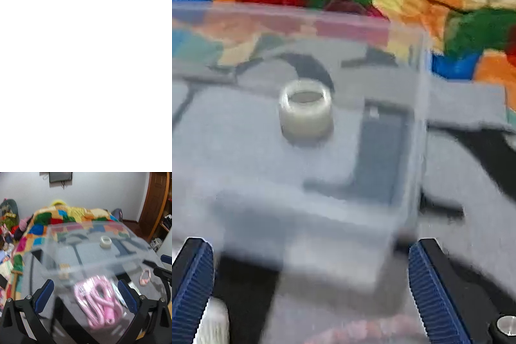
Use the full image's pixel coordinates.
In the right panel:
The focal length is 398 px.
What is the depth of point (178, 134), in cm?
29.0
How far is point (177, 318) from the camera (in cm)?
7.8
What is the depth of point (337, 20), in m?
0.26
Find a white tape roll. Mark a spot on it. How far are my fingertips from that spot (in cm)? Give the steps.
Where the fingertips would meet: at (309, 259), depth ≈ 12.9 cm
White tape roll: at (307, 111), depth ≈ 26.6 cm
Ahead = object depth - fingertip depth = 26.6 - 12.9 = 13.7 cm
Right of the fingertips ≈ 0.0 cm
Down from the fingertips ≈ -6.3 cm
Total distance = √(ahead² + right² + down²) = √(13.7² + 0.0² + (-6.3)²) = 15.1 cm
